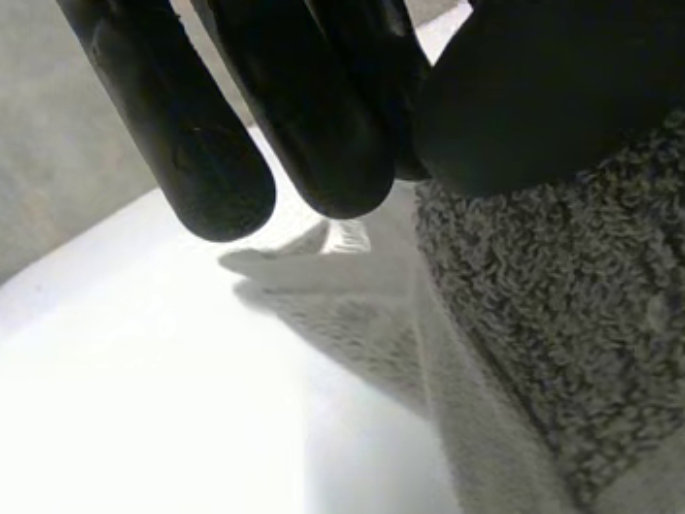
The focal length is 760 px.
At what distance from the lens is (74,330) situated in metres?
0.495

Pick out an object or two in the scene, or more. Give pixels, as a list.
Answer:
- towel (680,278)

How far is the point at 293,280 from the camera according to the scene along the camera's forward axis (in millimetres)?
371

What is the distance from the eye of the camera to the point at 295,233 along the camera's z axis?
1.388 feet

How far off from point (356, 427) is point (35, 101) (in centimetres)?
50.1

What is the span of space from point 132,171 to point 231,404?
0.416 m

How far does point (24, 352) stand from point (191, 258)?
0.130 metres

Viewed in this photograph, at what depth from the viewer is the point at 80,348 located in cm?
46.5

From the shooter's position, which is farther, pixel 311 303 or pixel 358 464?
pixel 311 303

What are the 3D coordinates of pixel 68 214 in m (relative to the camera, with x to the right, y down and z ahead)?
(-0.236, -0.038, 0.692)

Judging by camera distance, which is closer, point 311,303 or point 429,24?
point 311,303

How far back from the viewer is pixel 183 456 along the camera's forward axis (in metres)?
0.306

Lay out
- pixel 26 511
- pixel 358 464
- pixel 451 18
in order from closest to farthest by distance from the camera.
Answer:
pixel 358 464, pixel 26 511, pixel 451 18

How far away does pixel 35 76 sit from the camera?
2.110ft

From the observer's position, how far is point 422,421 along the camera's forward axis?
24.3 centimetres

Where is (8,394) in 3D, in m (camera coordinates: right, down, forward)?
(-0.192, 0.080, 0.467)

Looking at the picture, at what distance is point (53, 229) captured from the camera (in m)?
0.695

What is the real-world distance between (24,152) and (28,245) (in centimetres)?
8.4
